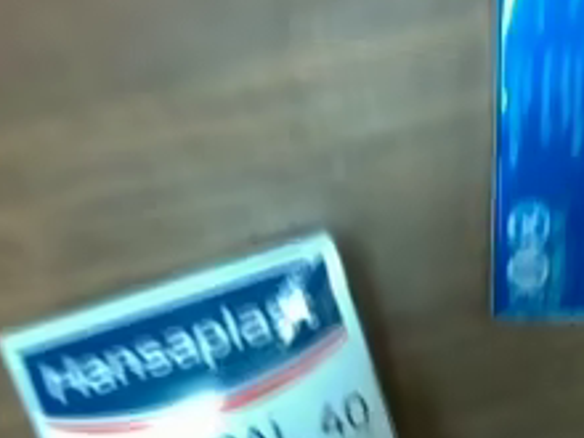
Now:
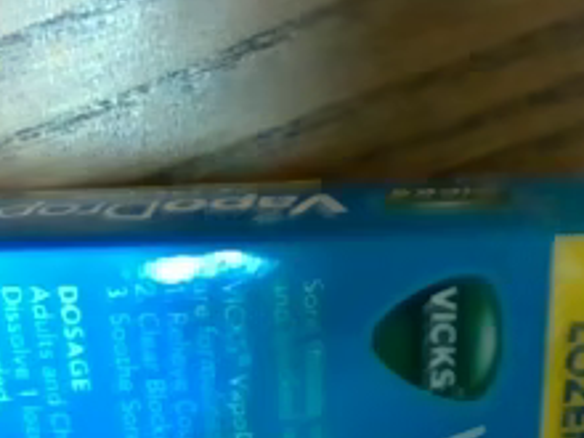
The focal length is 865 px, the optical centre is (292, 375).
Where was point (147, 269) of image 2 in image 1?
out of view
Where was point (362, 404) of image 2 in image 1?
out of view
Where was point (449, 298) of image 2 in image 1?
out of view
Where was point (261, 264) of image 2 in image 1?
out of view
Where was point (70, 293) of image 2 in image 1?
out of view
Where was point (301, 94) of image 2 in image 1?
out of view
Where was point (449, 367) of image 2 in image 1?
out of view
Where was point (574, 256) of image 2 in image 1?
out of view
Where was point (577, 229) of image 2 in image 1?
out of view
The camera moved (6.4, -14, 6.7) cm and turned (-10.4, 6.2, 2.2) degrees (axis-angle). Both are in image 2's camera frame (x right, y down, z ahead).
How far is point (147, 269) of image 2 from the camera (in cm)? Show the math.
In image 1: out of view, so can't triangulate
Depth ≈ 7.3 cm
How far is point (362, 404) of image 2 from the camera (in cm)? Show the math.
In image 1: out of view, so can't triangulate
Depth ≈ 7.7 cm
